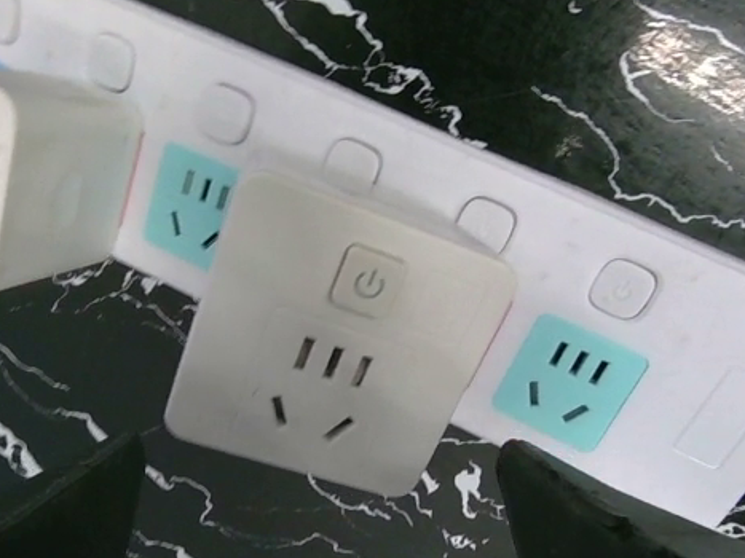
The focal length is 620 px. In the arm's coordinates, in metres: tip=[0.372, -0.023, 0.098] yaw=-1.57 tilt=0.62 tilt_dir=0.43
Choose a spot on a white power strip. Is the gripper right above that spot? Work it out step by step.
White power strip: pixel (715, 351)
Where the gripper would land: (321, 454)
Error right in the picture ≈ 0.095 m
Error up in the picture ≈ 0.019 m
Picture right, in the arm's axes = (cos(yaw), sin(yaw)) = (cos(-1.57), sin(-1.57)) = (0.001, -1.000)
Picture up, in the arm's axes = (-sin(yaw), cos(yaw)) = (1.000, 0.001)
Move = error right * picture right + error up * picture up = 0.095 * (0.001, -1.000) + 0.019 * (1.000, 0.001) = (0.019, -0.095) m
Target = tip + move = (0.372, -0.023) + (0.019, -0.095) = (0.391, -0.118) m
Length of the move = sqrt(0.019^2 + (-0.095)^2) = 0.097 m
Lined up (within 0.02 m)? 0.097 >= 0.02, so no
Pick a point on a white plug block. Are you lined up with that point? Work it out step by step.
White plug block: pixel (16, 160)
Where the gripper would land: (321, 454)
Error right in the picture ≈ -0.080 m
Error up in the picture ≈ 0.066 m
Picture right, in the arm's axes = (cos(yaw), sin(yaw)) = (cos(-1.57), sin(-1.57)) = (0.001, -1.000)
Picture up, in the arm's axes = (-sin(yaw), cos(yaw)) = (1.000, 0.001)
Move = error right * picture right + error up * picture up = -0.080 * (0.001, -1.000) + 0.066 * (1.000, 0.001) = (0.066, 0.080) m
Target = tip + move = (0.372, -0.023) + (0.066, 0.080) = (0.438, 0.057) m
Length of the move = sqrt(0.066^2 + 0.080^2) = 0.104 m
Lined up (within 0.02 m)? 0.104 >= 0.02, so no
